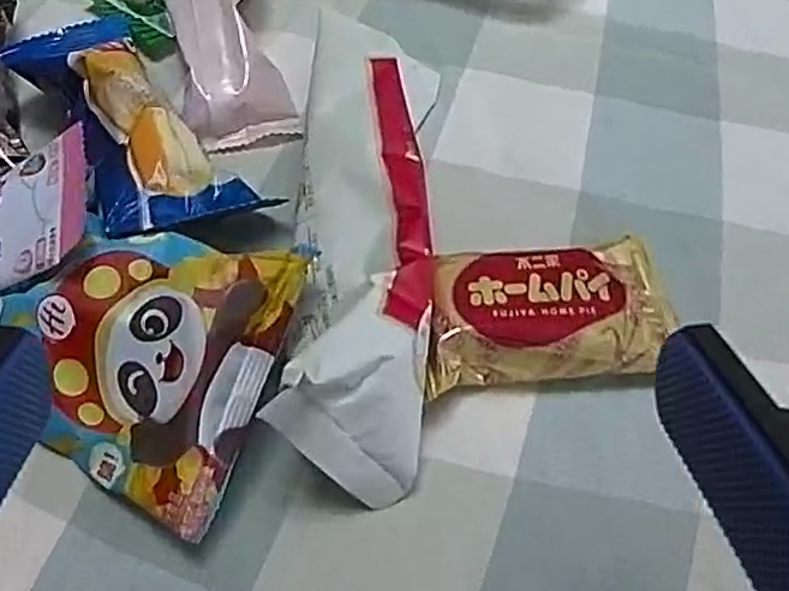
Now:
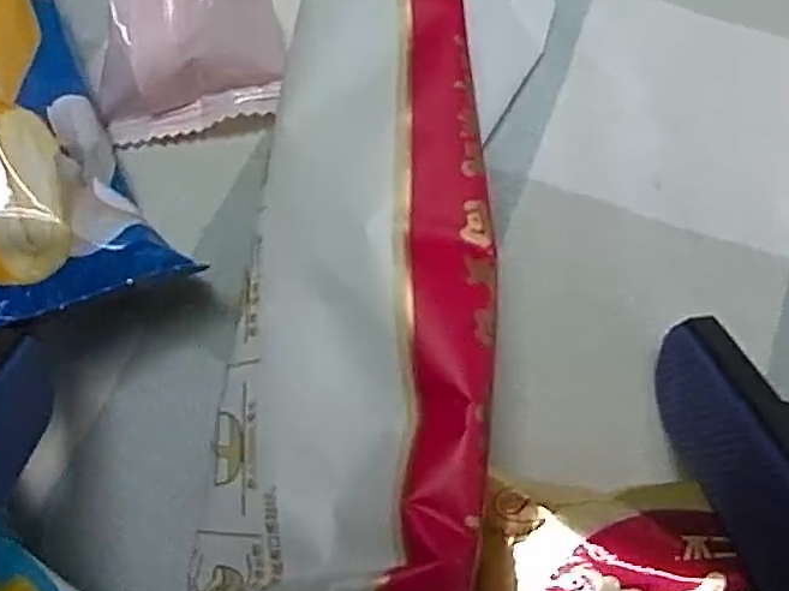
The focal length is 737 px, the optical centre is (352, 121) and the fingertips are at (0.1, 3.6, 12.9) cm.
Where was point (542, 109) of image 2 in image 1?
[437, 127]
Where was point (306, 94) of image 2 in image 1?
[324, 104]
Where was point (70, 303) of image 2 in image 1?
[209, 207]
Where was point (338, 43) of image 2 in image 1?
[337, 82]
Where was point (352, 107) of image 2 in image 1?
[350, 105]
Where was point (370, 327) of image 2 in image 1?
[371, 188]
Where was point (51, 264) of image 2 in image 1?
[198, 188]
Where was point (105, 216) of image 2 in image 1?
[219, 172]
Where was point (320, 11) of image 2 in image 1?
[324, 69]
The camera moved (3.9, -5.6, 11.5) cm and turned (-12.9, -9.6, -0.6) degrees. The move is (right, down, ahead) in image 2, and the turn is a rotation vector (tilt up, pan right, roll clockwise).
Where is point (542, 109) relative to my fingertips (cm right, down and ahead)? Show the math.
Match in image 1: (437, 127)
Lens distortion: small
Without the rotation = (437, 127) rotated by (12.9, 9.6, 0.6) degrees = (571, -43)
Shift in y = -43 - 109 = -152 px
Pixels from centre = -43 - 121 = -164 px
Depth = (focal length × move down - pixels from centre × move ahead) / shift = (737 × (-5.6) - (-164) × 11.5) / (-152) = (-4127.2 - (-1886)) / (-152) = -2241.2 / (-152) = 14.7 cm
Right of the camera = (x - centre x) × depth / focal length = (542 - 352) × 14.7 / 737 = 3.8 cm
Down from the camera = (y - centre y) × depth / focal length = (109 - 121) × 14.7 / 737 = -0.2 cm
Offset = (right, down, depth) - fingertips = (3.8, -0.2, 14.7) - (0.1, 3.6, 12.9) = (3.7, -3.8, 1.8) cm
Between the fingers? no
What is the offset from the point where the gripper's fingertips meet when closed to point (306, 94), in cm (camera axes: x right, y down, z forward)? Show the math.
Match in image 1: (324, 104)
Lens distortion: small
Without the rotation = (324, 104) rotated by (12.9, 9.6, 0.6) degrees = (451, -67)
Shift in y = -67 - 94 = -161 px
Pixels from centre = -67 - 121 = -188 px
Depth = (focal length × move down - pixels from centre × move ahead) / shift = (737 × (-5.6) - (-188) × 11.5) / (-161) = (-4127.2 - (-2162)) / (-161) = -1965.2 / (-161) = 12.2 cm
Right of the camera = (x - centre x) × depth / focal length = (306 - 352) × 12.2 / 737 = -0.8 cm
Down from the camera = (y - centre y) × depth / focal length = (94 - 121) × 12.2 / 737 = -0.4 cm
Offset = (right, down, depth) - fingertips = (-0.8, -0.4, 12.2) - (0.1, 3.6, 12.9) = (-0.9, -4.0, -0.7) cm
Between the fingers? no
